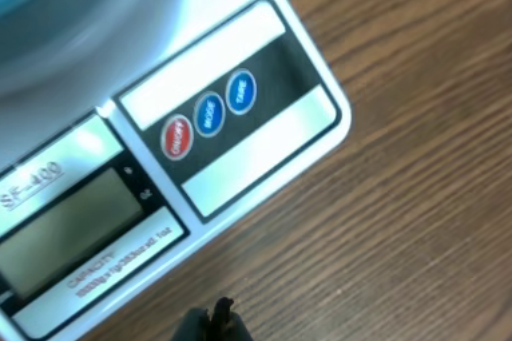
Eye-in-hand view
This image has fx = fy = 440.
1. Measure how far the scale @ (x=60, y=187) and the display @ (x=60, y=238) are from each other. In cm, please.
~1.7 cm.
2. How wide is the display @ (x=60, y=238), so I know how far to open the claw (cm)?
~2.1 cm.
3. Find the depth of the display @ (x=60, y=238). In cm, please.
~14.8 cm.
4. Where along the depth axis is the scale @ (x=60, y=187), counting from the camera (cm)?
~14.7 cm.
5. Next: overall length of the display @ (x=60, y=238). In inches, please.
~2.0 in.
